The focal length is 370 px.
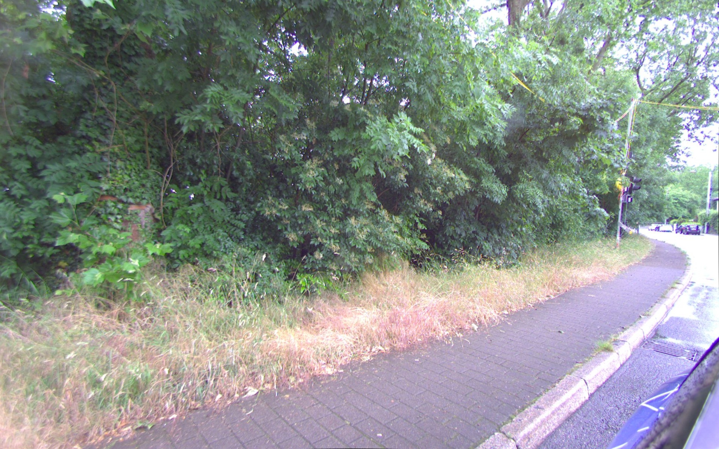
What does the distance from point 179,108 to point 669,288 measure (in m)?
9.51

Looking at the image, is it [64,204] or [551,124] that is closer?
[64,204]

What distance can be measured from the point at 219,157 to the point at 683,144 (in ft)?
100

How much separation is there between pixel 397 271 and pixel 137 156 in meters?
4.31

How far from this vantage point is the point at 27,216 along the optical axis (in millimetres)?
3206

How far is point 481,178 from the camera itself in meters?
7.14

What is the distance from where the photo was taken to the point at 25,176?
3.37m

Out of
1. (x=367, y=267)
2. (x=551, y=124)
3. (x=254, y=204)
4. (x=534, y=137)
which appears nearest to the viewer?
(x=254, y=204)

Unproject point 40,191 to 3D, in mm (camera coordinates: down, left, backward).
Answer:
(-266, 2963, -3503)

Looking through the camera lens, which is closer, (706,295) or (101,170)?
(101,170)

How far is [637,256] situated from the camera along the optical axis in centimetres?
1316

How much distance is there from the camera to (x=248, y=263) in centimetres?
443

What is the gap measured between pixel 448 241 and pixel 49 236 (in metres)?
7.00

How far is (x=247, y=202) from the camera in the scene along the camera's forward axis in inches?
191

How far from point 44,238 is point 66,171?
62 centimetres

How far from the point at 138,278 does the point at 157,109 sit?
5.29 feet

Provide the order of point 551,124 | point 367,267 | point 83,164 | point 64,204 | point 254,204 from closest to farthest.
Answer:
point 64,204
point 83,164
point 254,204
point 367,267
point 551,124

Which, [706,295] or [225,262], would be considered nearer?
[225,262]

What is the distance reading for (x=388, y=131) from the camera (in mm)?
3466

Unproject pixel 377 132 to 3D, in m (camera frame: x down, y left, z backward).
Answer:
(-0.84, -0.22, -3.69)

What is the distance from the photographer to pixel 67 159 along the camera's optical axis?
3.54 meters

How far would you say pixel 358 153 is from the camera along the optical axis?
13.8 ft

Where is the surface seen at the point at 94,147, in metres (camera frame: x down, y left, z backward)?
(-0.72, 2.65, -3.79)
